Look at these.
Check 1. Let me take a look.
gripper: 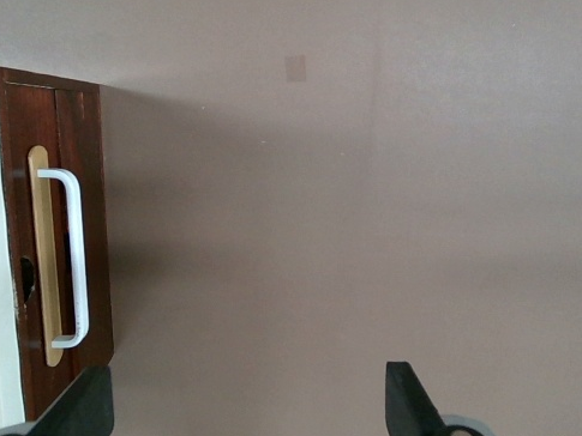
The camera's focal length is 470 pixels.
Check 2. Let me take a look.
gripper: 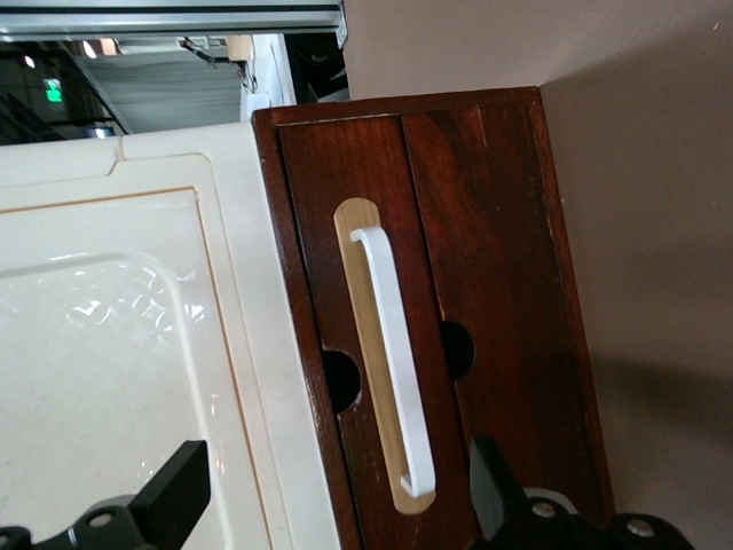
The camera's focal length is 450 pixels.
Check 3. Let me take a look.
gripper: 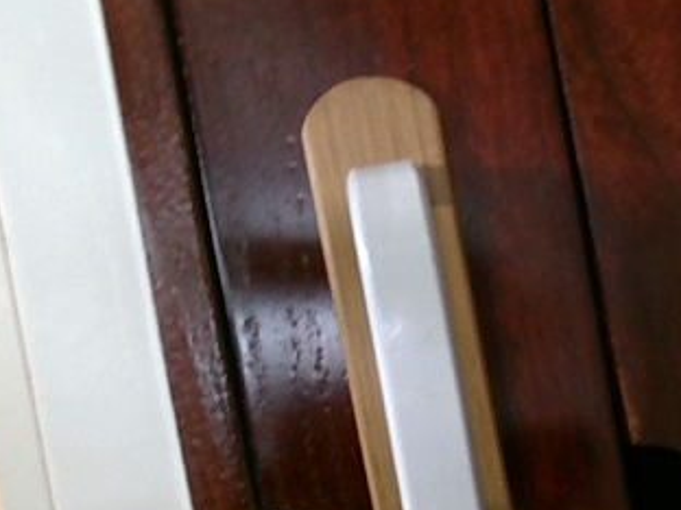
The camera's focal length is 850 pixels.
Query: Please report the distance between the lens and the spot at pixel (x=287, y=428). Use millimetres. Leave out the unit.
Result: 186
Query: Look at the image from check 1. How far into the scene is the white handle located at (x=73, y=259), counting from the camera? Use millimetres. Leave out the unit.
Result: 417
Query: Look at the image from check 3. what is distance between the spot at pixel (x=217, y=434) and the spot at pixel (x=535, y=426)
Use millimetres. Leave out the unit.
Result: 69
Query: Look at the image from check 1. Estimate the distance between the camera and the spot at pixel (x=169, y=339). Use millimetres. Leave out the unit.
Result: 607
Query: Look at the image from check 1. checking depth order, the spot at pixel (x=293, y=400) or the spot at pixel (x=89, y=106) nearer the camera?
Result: spot at pixel (x=89, y=106)
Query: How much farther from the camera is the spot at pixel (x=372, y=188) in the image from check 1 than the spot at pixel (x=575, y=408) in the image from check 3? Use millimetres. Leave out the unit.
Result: 387
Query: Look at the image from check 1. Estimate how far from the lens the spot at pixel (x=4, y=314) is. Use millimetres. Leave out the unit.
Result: 362
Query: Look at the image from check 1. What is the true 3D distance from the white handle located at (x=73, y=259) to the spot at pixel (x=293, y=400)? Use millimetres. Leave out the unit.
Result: 358
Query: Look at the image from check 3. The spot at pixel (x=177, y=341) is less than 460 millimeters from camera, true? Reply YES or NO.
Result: YES
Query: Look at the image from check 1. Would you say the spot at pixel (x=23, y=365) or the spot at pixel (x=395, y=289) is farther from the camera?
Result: spot at pixel (x=395, y=289)
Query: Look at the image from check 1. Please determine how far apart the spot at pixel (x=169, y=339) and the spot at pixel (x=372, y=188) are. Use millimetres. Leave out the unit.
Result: 324
